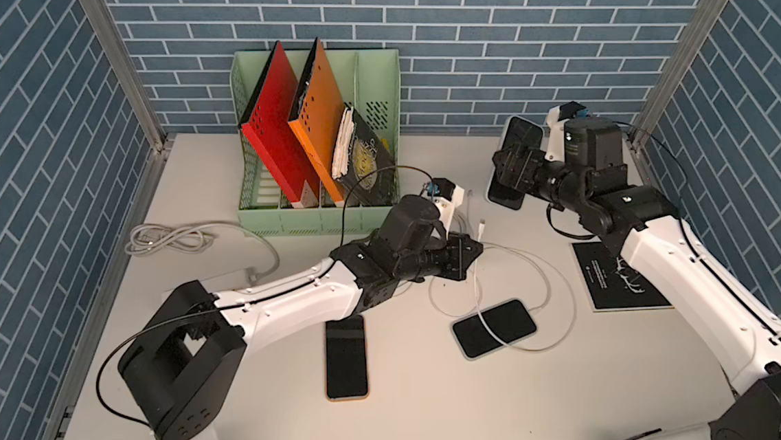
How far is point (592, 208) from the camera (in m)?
0.596
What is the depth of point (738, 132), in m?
0.939
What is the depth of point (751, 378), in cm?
43.5
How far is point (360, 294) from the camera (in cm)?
60.5
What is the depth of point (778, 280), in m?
0.849
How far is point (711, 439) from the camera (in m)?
0.483
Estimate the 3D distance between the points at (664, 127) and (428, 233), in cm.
82.2
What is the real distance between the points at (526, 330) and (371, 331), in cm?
28.2
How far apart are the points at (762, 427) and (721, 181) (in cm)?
69.8
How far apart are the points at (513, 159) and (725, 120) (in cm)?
53.7
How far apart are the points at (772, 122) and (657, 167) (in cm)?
37.3
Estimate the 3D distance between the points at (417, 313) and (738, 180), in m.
0.645
